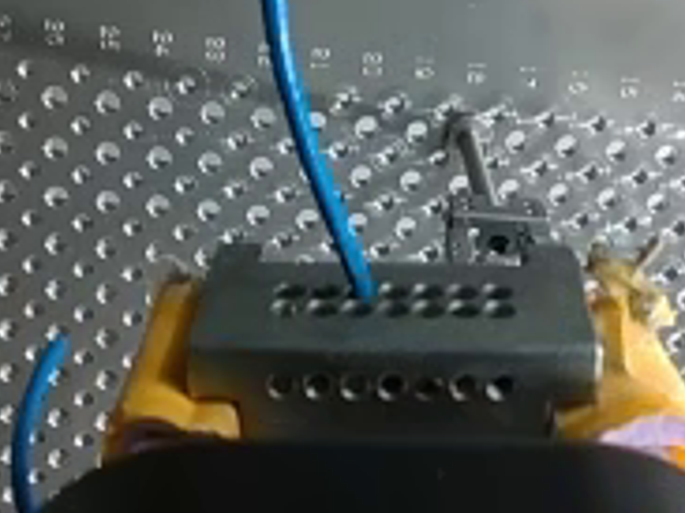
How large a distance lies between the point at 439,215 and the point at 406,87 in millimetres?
60

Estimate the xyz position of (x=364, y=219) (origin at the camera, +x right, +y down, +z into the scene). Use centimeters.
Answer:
(1.0, -1.7, 50.1)

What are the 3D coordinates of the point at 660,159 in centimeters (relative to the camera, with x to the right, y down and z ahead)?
(13.6, -4.2, 47.6)

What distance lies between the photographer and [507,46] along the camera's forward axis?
1.502ft

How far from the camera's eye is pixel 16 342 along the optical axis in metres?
0.530

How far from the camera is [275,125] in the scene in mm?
484

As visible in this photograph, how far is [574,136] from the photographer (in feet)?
1.545

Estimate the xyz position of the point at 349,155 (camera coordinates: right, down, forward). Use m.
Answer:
(0.003, -0.044, 0.489)

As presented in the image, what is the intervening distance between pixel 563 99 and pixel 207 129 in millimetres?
151

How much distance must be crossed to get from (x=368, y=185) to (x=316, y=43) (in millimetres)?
67

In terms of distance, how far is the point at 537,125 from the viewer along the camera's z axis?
18.54 inches

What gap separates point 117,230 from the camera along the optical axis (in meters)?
0.506

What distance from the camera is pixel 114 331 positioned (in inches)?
20.80

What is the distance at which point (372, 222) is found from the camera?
0.502m

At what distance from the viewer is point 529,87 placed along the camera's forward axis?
0.465 m

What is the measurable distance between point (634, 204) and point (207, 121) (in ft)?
0.613

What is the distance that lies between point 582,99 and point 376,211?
0.102 metres

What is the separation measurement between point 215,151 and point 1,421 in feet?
0.569
